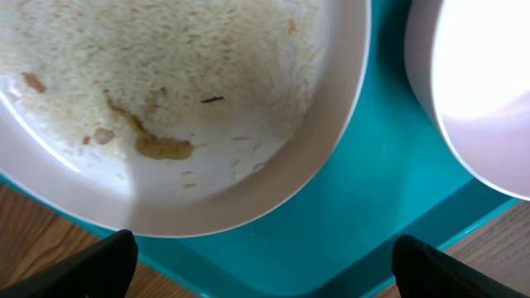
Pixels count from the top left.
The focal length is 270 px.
Left or right: where is the teal tray at x=348, y=223 relative to the jaws?
(1) right
(2) left
(1) right
How far is the small plate at x=489, y=91 from the fingertips, broken down into sideways, up-down and forward-back?
(1) left: 0.108 m / up: 0.041 m / forward: 0.056 m
(2) left: 0.108 m / down: 0.041 m / forward: 0.056 m
(3) right: 0.108 m / up: 0.041 m / forward: 0.056 m
(4) right: 0.108 m / down: 0.041 m / forward: 0.056 m
(3) right: 0.108 m / up: 0.041 m / forward: 0.056 m
What tool-frame translation puts the tip on the large plate at x=275, y=160?
Right: 0.006 m / up: 0.004 m / forward: 0.057 m
